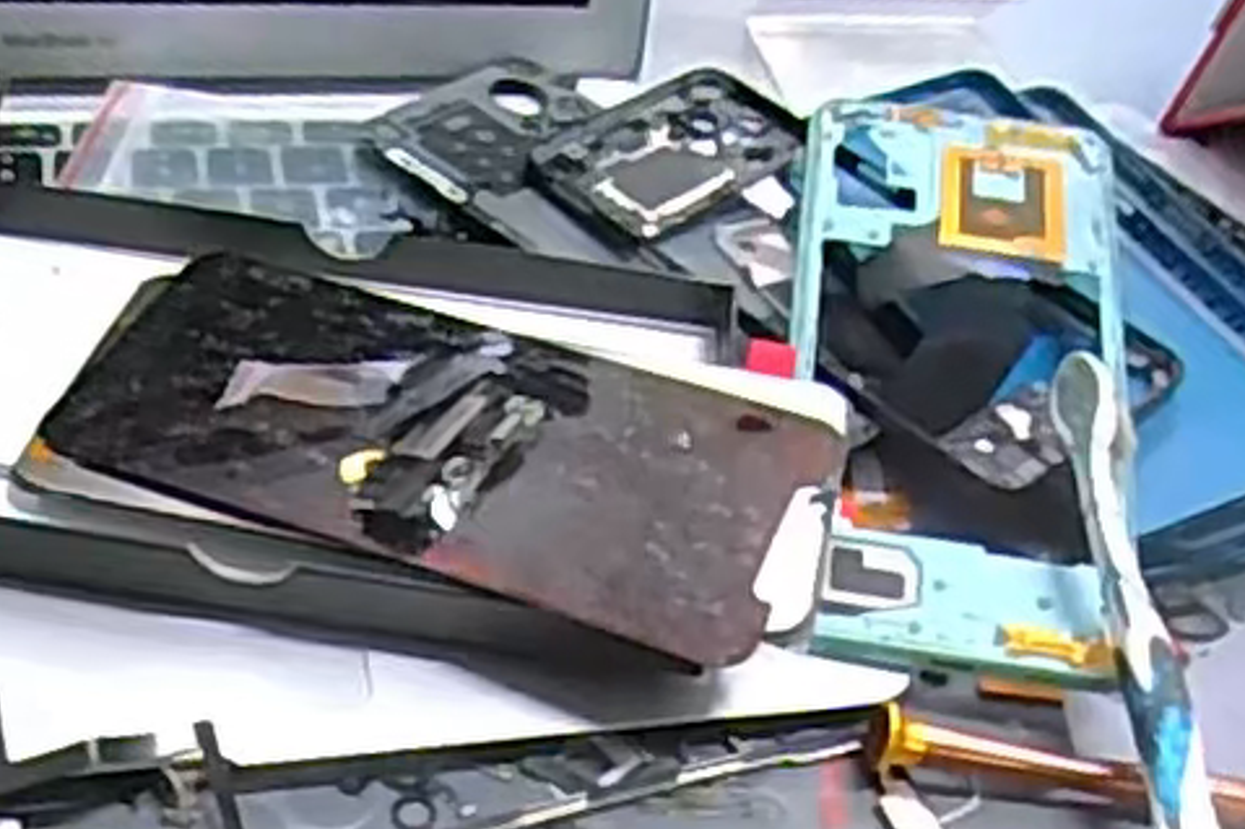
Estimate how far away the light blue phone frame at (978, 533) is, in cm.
36.1
